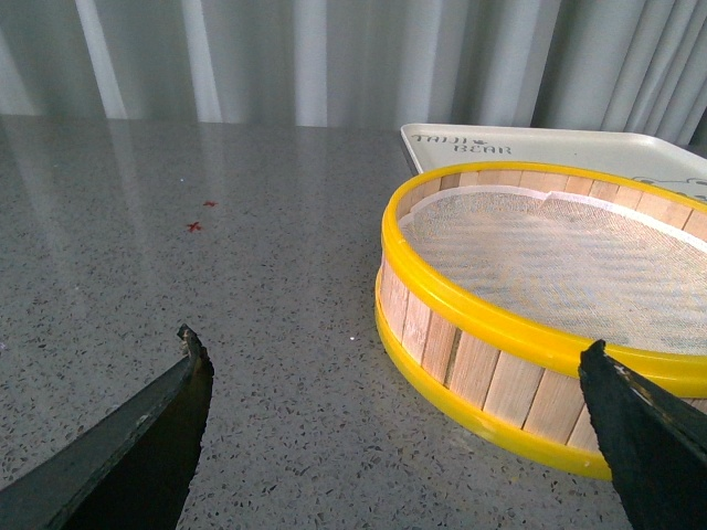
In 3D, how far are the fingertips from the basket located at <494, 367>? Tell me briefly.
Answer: My estimate: 0.098 m.
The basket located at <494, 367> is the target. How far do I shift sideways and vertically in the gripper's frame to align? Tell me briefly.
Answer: Shift 0.050 m right and 0.057 m down.
